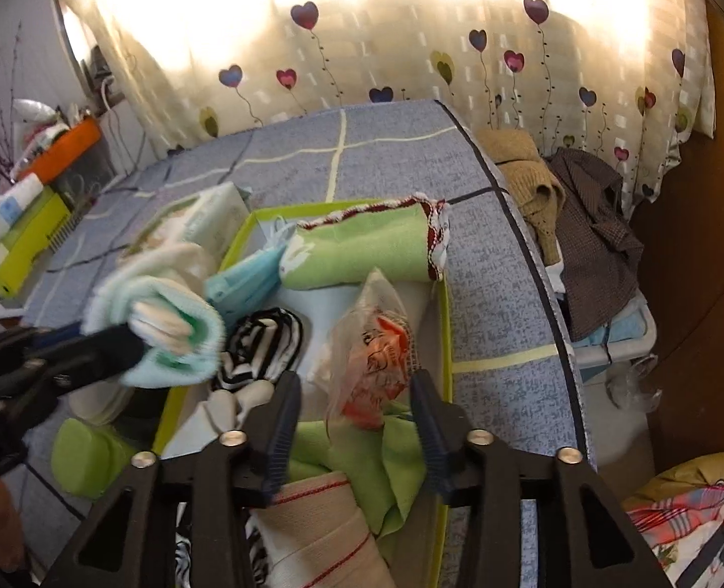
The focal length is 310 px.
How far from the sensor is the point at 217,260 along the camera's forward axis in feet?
0.709

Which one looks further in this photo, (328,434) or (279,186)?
(279,186)

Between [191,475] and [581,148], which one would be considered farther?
[581,148]

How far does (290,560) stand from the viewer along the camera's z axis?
3.22 inches

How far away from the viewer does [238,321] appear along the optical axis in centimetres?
18.4

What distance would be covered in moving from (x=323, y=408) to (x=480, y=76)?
613mm

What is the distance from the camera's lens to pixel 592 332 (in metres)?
0.481

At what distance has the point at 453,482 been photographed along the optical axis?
0.065m

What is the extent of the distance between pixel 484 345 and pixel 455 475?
123mm

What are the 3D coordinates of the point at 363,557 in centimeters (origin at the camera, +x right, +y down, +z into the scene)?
(0.1, 10.1, 8.7)

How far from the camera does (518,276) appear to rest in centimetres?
19.5

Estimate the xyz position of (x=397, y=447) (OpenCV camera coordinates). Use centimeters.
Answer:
(1.6, 6.7, 12.2)

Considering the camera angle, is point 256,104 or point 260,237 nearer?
point 260,237

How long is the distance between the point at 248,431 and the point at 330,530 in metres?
0.055

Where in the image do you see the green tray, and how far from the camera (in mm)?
[448,319], 157 mm

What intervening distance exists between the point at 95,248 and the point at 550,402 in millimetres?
594

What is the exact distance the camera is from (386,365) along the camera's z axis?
0.122 metres

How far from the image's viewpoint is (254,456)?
0.070m
